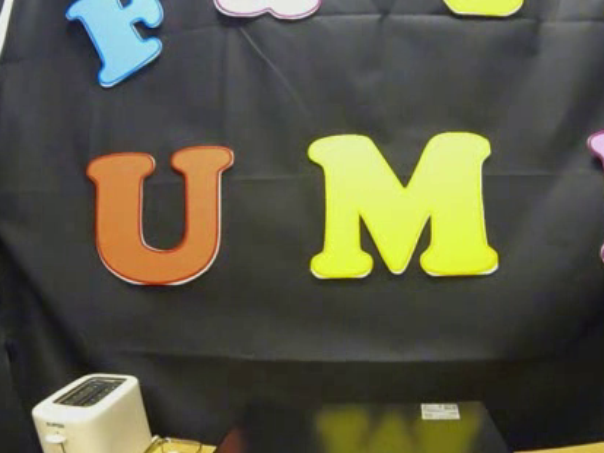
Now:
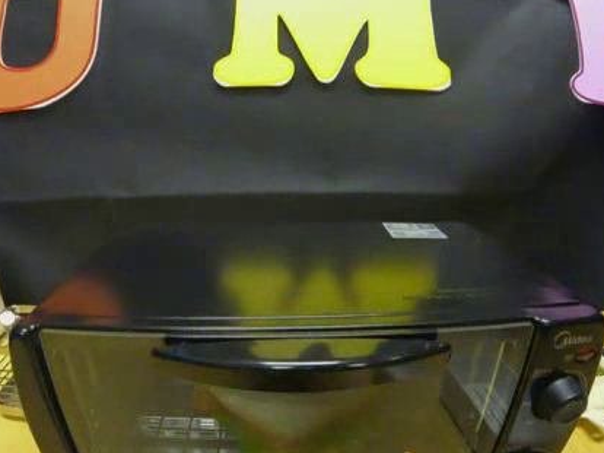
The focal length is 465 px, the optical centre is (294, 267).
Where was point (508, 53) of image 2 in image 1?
[548, 230]
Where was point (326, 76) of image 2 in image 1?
[397, 268]
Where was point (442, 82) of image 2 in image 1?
[491, 266]
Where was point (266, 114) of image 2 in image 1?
[351, 300]
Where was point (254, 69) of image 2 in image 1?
[342, 263]
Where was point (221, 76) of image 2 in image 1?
[316, 270]
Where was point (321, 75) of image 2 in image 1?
[394, 267]
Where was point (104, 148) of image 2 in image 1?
[230, 320]
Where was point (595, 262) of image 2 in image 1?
out of view
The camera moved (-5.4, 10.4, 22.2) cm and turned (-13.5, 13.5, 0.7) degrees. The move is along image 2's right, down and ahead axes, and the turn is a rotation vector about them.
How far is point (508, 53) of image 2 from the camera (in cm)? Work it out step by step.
Same point in image 1: (548, 230)
Lens distortion: too large to triangulate
Depth by eye ≈ 59.7 cm
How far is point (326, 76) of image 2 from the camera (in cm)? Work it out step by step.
Same point in image 1: (397, 268)
Lens distortion: too large to triangulate
Depth by eye ≈ 60.1 cm
